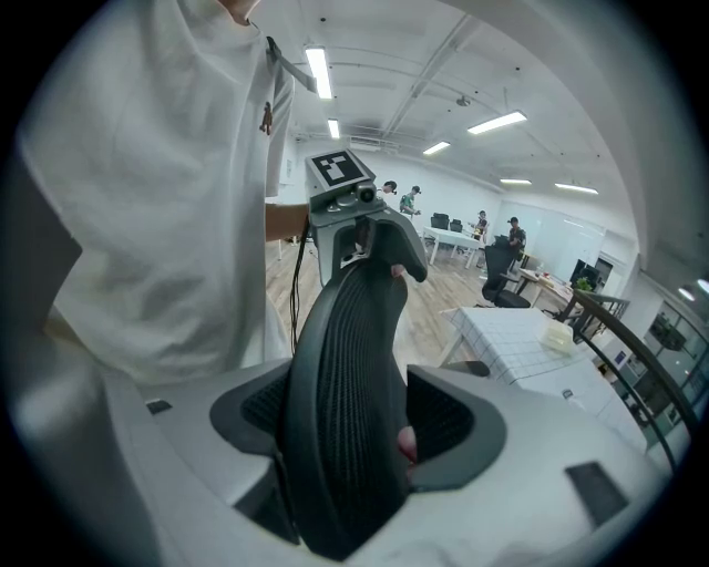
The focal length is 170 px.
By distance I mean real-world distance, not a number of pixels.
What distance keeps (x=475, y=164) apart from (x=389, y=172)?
11.027 ft

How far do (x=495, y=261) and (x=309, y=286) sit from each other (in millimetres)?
2599

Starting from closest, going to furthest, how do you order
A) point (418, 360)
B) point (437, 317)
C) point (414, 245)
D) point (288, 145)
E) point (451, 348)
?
point (414, 245), point (451, 348), point (418, 360), point (437, 317), point (288, 145)

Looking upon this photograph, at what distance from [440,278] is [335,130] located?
4.378m

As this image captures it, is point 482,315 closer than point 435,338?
Yes

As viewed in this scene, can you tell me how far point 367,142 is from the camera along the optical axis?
451.5 cm

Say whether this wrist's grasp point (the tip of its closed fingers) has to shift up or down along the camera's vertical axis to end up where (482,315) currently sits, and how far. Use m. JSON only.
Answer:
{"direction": "down", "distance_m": 0.139}

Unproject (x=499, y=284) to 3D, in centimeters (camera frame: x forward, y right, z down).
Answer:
(173.6, 184.0, 4.6)

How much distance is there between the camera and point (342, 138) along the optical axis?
463.5cm

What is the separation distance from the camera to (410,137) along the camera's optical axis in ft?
14.185

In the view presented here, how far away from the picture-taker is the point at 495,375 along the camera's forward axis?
517 mm

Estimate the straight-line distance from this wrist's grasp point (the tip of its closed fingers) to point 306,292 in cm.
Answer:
218.2

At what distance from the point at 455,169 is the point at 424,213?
6.732 feet

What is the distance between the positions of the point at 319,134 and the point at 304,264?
15.504 ft

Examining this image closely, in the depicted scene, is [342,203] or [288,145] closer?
[342,203]

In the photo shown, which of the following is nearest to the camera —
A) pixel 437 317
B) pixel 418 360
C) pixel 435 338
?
pixel 418 360

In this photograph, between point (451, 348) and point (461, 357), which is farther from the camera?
point (461, 357)

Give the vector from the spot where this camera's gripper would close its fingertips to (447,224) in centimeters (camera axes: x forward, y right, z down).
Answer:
(548.6, 344.7, -216.0)

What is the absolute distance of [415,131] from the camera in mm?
3929

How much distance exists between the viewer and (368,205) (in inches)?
7.99

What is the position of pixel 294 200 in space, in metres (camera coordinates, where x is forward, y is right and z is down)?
(5.450, -2.184, -2.858)

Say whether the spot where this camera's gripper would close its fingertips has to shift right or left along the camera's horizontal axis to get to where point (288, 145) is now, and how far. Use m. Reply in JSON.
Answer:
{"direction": "left", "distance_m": 2.139}

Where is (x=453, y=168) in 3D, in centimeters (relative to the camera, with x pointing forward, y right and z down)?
(485.0, 357.8, -405.6)

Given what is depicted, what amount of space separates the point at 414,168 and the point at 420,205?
4.324ft

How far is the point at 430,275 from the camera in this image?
3.247 m

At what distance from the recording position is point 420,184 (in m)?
5.219

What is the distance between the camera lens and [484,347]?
0.620m
